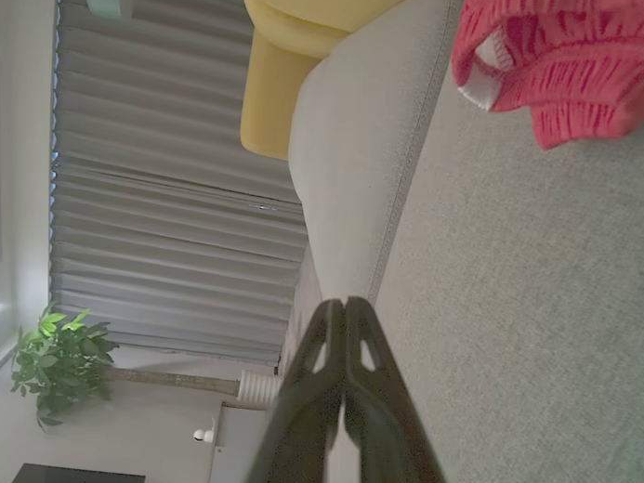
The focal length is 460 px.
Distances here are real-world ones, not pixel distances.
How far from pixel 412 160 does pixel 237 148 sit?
3221 millimetres

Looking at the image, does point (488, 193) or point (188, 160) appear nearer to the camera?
point (488, 193)

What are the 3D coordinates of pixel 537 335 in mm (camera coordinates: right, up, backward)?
(89, -39, -183)

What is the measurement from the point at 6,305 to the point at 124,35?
234.0 centimetres

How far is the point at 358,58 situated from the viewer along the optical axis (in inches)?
34.94

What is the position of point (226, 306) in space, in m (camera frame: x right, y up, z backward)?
(-0.849, -0.585, -4.073)

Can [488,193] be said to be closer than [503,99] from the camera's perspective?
No

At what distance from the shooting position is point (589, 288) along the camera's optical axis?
0.16 metres

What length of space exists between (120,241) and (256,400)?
1.71 meters

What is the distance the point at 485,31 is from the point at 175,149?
3.69 metres

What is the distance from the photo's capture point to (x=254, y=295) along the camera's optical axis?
13.324ft

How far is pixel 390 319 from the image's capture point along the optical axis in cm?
35.8

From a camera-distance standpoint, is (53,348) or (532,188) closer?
(532,188)

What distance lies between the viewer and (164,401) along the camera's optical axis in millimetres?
3515

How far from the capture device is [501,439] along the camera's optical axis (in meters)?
0.19

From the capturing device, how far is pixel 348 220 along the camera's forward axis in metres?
0.69

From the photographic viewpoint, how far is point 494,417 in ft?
0.64
